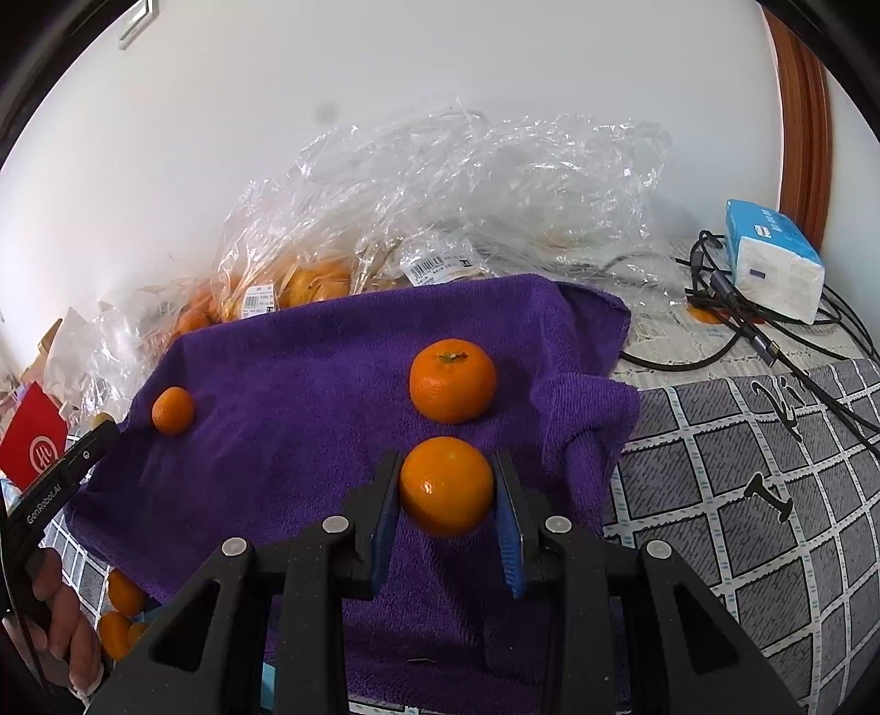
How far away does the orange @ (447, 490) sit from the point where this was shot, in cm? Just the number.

9.4

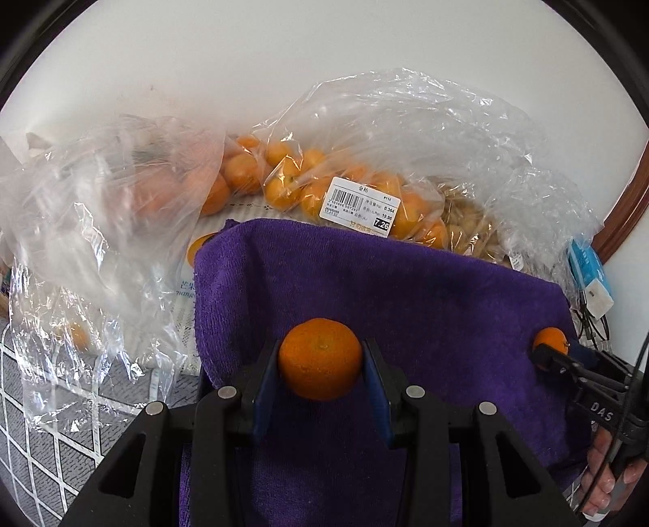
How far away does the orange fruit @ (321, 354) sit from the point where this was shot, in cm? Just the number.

10.1

